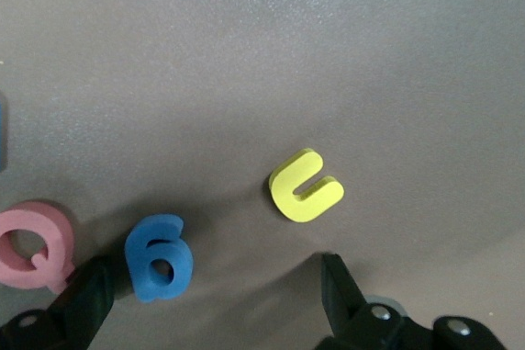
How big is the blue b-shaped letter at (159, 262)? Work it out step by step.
True size ≈ 3.4 cm
Edges: (147, 217), (170, 299)
Apparent size = sqrt((170 - 147)^2 + (299 - 217)^2) = 85 px
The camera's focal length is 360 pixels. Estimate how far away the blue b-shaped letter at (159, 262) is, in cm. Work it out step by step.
Depth = focal length * true size / apparent size = 360 * 3.4 / 85 = 14.4 cm
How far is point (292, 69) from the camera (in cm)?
13.3
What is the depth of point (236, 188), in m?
0.140
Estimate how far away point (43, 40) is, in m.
0.127
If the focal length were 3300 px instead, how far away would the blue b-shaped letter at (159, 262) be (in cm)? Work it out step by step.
Depth = focal length * true size / apparent size = 3300 * 3.4 / 85 = 132.0 cm
